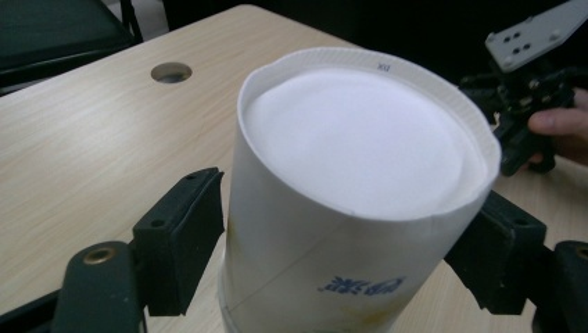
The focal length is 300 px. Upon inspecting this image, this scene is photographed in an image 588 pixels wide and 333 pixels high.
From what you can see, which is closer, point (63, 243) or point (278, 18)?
point (63, 243)

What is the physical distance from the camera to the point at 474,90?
0.320m

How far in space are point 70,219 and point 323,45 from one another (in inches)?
15.74

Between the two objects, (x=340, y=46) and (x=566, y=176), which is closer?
(x=566, y=176)

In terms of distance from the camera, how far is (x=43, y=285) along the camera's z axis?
200mm

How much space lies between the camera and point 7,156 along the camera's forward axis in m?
0.264

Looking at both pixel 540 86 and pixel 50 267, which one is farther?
pixel 540 86

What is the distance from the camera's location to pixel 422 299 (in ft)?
0.739

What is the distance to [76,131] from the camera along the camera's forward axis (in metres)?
0.293

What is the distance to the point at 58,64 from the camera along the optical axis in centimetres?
76.6

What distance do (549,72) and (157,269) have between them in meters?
0.309

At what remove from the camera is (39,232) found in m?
0.223

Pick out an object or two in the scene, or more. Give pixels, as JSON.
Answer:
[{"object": "white paper cup", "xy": [347, 160]}]

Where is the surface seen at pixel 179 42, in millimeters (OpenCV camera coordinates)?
(-164, -178, 427)

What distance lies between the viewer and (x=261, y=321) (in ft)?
0.259

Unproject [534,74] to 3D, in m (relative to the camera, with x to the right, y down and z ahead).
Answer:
(0.197, -0.076, 0.245)

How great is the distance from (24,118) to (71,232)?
155 millimetres

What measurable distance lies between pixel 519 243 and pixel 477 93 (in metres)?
0.299
